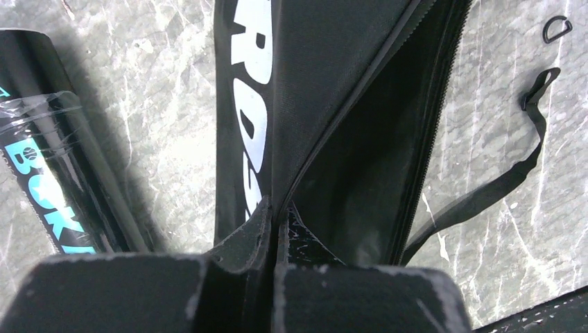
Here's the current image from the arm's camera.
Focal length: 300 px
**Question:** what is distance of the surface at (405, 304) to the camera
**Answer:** 3.1cm

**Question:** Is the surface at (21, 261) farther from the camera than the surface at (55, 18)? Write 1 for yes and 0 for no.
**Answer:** 1

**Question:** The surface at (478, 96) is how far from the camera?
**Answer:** 28.8cm

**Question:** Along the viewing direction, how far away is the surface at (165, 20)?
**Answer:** 26.4cm

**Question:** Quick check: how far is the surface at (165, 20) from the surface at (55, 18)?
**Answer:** 9.6cm

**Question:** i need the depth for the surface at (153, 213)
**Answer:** 30.7cm

